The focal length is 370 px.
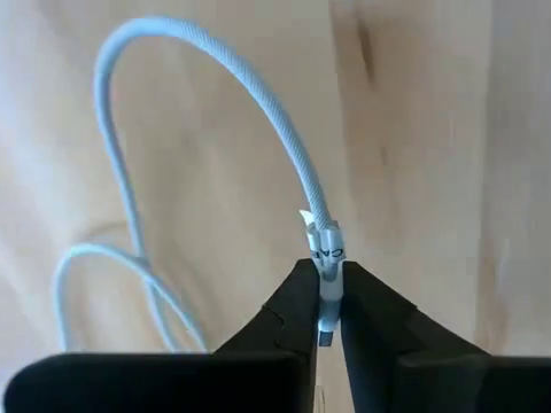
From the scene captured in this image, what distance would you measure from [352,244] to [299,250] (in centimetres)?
2.2

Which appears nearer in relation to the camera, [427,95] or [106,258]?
[427,95]

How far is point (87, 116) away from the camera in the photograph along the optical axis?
0.143m

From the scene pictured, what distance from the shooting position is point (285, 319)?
0.068 meters

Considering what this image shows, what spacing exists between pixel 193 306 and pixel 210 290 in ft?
0.049

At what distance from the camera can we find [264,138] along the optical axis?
13.3cm

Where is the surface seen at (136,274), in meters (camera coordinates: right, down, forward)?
(-0.065, 0.032, 0.176)

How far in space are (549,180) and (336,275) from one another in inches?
3.34

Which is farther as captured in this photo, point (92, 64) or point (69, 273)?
point (69, 273)

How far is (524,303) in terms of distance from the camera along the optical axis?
142mm

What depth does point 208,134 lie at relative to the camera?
136 mm

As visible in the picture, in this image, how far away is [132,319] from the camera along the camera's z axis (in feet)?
0.628

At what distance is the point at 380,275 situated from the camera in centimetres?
14.9

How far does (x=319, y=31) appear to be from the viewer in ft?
0.372

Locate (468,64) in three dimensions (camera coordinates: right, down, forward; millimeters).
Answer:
(58, -43, 109)

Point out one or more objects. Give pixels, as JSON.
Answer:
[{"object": "white braided cable", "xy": [225, 55]}]

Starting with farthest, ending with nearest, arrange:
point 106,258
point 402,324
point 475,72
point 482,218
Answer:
point 106,258 → point 482,218 → point 475,72 → point 402,324

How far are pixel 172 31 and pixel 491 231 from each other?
0.127 meters
